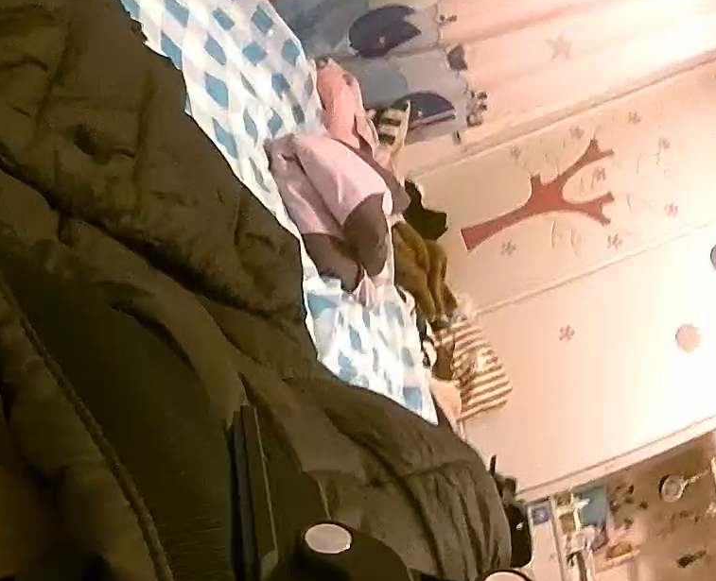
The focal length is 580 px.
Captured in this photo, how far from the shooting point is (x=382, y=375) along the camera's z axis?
1.252 m

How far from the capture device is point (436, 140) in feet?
7.297

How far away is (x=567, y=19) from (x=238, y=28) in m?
1.244

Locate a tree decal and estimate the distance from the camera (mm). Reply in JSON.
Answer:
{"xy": [551, 201], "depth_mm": 2193}

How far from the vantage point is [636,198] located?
6.831 feet

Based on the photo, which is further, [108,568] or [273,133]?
[273,133]

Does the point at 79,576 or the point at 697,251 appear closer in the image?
the point at 79,576

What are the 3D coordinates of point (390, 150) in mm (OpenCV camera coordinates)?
(119, -462, 1923)

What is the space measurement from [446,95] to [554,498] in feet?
4.650

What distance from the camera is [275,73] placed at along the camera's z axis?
1.210 metres

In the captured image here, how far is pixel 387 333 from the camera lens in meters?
1.409

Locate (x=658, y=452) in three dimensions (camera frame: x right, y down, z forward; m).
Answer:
(1.031, 0.521, 1.708)

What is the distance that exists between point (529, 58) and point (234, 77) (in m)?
1.294

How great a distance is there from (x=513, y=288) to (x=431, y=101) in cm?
72.9

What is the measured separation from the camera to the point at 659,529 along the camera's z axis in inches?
81.31

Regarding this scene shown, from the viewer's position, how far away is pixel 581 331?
6.492 ft

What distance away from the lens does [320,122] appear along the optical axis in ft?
4.813

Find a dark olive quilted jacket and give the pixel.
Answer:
(60,192)
